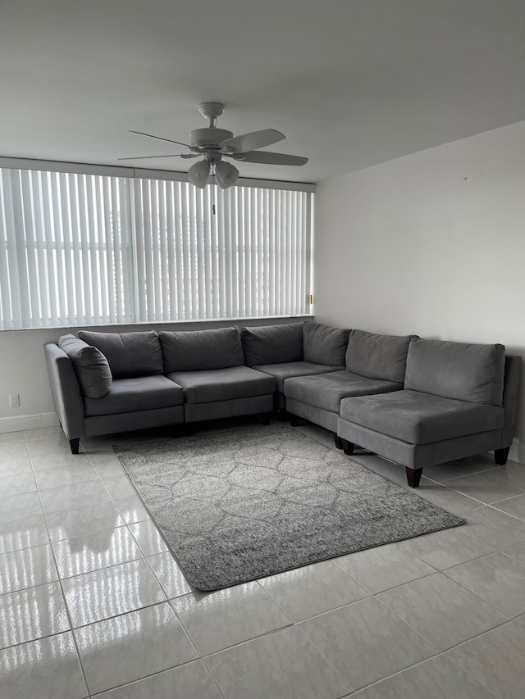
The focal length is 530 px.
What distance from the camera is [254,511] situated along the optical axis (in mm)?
3215

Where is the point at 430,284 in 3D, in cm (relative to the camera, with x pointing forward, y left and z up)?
(467, -149, 58)

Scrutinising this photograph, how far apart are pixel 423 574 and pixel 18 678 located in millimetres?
1770

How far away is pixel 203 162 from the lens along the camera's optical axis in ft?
11.4

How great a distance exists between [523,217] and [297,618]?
3.17m

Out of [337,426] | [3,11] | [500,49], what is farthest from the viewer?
[337,426]

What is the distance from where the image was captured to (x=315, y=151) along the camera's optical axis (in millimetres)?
4562

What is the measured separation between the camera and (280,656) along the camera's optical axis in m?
1.99

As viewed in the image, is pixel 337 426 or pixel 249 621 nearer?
pixel 249 621

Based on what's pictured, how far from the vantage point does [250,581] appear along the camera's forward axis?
97.7 inches

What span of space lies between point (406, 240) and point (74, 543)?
12.3 feet

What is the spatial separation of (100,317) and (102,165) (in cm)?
147

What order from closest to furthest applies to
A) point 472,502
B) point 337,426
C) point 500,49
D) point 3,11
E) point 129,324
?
point 3,11 < point 500,49 < point 472,502 < point 337,426 < point 129,324

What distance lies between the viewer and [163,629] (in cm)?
214

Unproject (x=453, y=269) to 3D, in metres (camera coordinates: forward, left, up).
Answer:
(4.43, -1.61, 0.68)

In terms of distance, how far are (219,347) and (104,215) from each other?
1.74 meters

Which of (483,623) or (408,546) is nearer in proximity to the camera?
(483,623)

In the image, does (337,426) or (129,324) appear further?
(129,324)

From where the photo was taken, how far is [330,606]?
2.29 meters

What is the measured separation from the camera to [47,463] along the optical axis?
4086 millimetres

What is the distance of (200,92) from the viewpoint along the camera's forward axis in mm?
3068

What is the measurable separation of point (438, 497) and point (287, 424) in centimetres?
195

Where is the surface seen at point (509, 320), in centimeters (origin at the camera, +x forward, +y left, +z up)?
(398, -187, 22)
